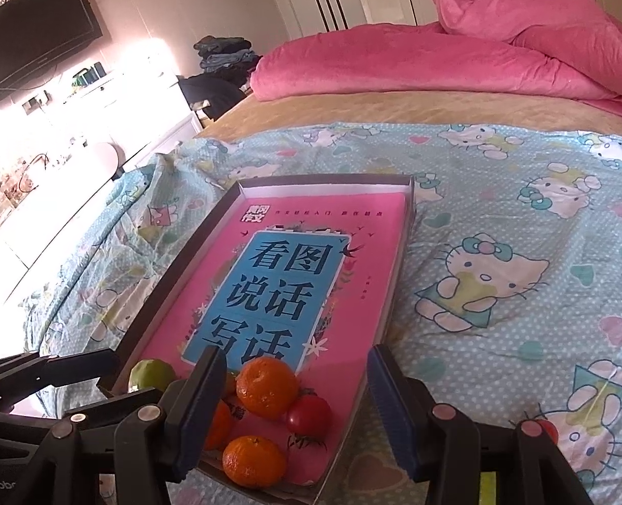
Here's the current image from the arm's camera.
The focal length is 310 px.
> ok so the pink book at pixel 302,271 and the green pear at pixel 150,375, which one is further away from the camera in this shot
The pink book.
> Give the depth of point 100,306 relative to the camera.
0.336 meters.
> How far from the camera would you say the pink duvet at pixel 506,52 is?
0.491 meters.
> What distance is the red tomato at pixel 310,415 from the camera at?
0.170 meters.
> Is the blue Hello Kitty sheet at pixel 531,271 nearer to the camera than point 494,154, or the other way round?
The blue Hello Kitty sheet at pixel 531,271.
